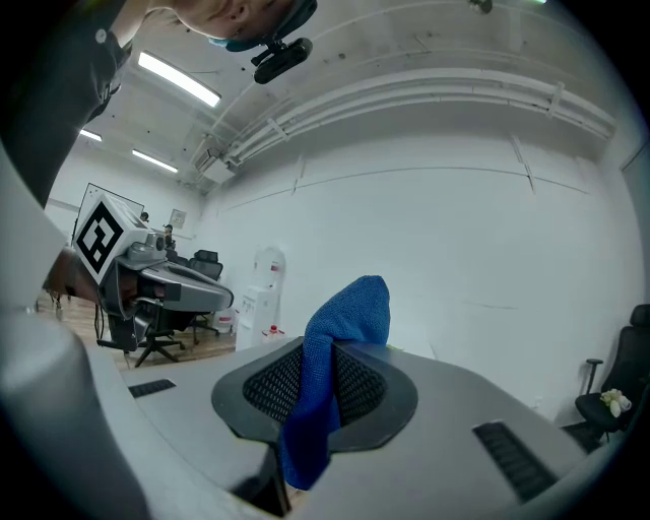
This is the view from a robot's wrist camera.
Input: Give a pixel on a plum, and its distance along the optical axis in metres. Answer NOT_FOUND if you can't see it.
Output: NOT_FOUND
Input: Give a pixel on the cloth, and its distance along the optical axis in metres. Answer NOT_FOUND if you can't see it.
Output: (345, 315), 0.10 m
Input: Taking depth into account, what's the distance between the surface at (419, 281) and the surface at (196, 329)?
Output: Roughly 2.78 m
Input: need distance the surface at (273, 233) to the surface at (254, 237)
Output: Roughly 0.44 m
